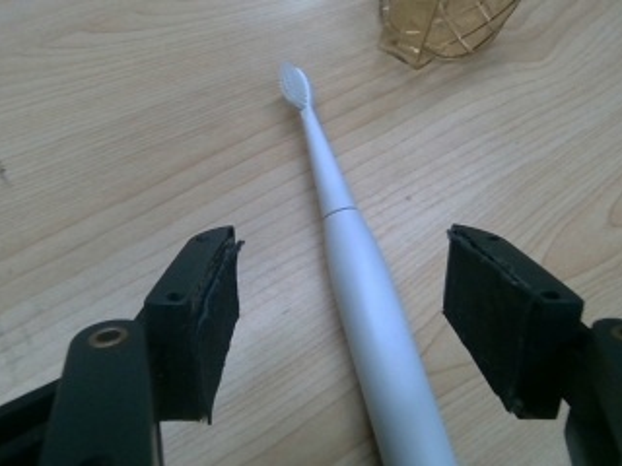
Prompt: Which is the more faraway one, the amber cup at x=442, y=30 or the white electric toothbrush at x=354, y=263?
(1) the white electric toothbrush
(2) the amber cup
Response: (2) the amber cup

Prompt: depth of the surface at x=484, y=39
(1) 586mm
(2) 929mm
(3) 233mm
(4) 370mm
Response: (3) 233mm

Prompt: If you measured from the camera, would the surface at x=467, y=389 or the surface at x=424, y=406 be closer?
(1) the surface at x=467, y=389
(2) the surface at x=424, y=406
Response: (2) the surface at x=424, y=406

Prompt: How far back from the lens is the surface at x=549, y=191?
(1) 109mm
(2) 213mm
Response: (2) 213mm

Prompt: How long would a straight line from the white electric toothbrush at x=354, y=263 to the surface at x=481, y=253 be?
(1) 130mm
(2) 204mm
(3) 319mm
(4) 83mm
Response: (4) 83mm

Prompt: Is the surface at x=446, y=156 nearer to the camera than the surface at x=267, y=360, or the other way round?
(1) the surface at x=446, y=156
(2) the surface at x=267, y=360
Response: (2) the surface at x=267, y=360

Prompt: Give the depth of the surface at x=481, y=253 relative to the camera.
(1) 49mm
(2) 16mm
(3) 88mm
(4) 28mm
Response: (3) 88mm

